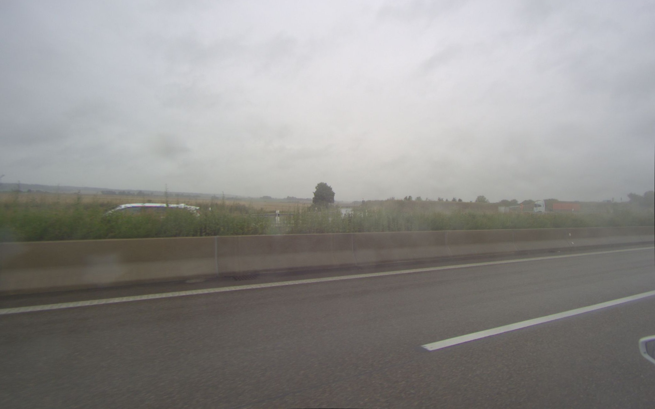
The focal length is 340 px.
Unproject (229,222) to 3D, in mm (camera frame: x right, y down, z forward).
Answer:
(-2383, 349, 7939)

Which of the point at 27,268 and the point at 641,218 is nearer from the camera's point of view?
the point at 27,268

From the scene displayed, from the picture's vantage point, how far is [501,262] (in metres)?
9.32

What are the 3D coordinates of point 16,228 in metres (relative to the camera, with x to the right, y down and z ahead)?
(-5.66, 0.38, 6.07)

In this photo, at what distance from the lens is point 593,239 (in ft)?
49.9

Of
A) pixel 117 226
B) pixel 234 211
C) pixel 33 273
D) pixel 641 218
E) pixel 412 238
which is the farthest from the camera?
pixel 641 218

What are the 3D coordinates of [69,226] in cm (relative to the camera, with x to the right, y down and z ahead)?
(-504, 35, 650)

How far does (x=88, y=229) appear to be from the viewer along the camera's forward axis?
6535 mm

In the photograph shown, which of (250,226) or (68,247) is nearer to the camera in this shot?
(68,247)

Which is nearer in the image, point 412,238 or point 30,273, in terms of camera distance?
point 30,273

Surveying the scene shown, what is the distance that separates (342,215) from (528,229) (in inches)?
310

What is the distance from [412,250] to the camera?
9943 millimetres

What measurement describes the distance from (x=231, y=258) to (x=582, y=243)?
14.9m

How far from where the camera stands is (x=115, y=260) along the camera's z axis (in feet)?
21.0

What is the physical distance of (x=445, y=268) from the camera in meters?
8.18

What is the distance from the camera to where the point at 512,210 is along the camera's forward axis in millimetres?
13957

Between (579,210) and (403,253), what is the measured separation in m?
11.8

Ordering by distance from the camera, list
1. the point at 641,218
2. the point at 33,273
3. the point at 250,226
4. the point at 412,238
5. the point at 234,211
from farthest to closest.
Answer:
the point at 641,218 > the point at 412,238 > the point at 234,211 > the point at 250,226 > the point at 33,273

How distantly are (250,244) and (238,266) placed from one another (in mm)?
560

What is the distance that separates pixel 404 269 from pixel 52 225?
24.0 feet

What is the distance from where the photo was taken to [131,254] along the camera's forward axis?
259 inches

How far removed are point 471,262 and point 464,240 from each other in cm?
186

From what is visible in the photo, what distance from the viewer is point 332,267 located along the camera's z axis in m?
8.51
